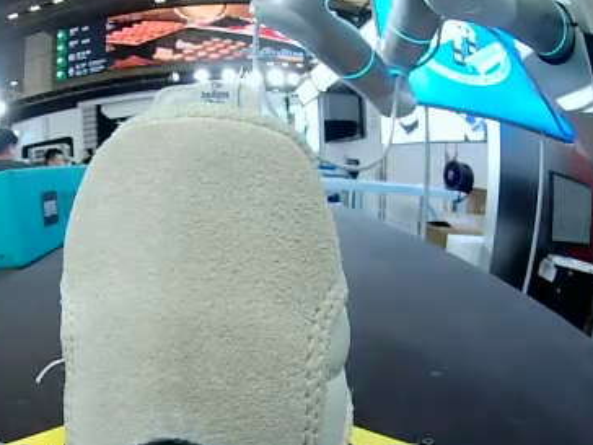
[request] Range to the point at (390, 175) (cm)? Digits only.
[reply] 478.7
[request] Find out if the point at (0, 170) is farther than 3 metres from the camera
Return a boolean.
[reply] False
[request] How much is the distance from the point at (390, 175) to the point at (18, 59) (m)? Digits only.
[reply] 6.796
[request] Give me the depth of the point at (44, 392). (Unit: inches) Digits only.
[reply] 5.3
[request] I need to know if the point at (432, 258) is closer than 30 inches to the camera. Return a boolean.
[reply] True
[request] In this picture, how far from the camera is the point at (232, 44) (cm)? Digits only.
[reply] 542.2
